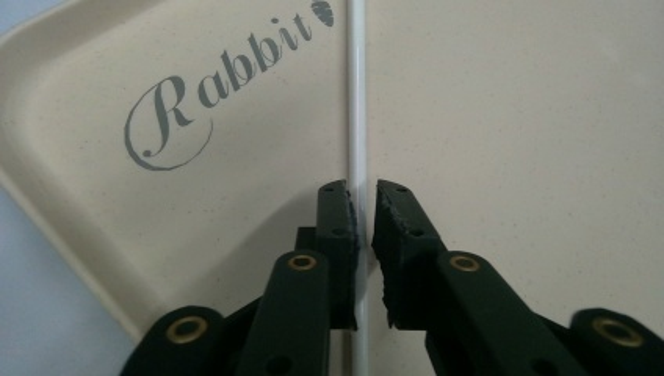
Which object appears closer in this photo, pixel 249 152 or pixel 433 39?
pixel 249 152

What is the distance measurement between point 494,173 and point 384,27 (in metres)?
0.080

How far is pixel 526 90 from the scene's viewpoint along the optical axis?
15.1 centimetres

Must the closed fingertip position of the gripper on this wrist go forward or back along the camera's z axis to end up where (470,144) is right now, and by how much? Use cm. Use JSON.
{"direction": "forward", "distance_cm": 2.4}

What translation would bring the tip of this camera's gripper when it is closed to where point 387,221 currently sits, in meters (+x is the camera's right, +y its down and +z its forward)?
(0.004, 0.001, -0.028)

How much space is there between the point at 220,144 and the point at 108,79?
0.050 metres

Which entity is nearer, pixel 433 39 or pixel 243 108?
pixel 243 108

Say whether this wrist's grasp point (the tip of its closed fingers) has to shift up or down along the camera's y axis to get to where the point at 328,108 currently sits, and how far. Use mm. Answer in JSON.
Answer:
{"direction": "up", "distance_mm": 39}

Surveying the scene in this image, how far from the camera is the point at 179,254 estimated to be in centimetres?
10.9

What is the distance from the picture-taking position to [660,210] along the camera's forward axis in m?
0.139

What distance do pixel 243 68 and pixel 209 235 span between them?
68 mm

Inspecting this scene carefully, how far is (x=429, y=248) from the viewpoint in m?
0.074

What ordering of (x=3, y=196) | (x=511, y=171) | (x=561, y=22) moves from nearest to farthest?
1. (x=3, y=196)
2. (x=511, y=171)
3. (x=561, y=22)

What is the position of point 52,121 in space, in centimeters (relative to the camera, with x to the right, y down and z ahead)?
(-9.8, -2.3, 11.8)

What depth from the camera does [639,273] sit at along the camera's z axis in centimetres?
12.8

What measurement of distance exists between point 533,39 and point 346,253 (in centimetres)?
15.2

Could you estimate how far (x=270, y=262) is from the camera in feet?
0.367

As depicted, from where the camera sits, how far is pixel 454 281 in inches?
2.57

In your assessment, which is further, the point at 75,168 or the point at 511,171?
the point at 511,171

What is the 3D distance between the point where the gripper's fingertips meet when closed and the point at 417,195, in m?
0.026

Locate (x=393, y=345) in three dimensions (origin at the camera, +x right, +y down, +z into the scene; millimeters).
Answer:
(19, 49, 106)

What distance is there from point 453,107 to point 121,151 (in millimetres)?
129

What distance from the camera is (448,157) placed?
13.4 cm

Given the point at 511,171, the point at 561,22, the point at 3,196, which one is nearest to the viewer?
the point at 3,196

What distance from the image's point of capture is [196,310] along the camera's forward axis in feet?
0.197

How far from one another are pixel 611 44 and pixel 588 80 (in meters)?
0.030

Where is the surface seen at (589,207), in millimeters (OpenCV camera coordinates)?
(103, 8, 135)
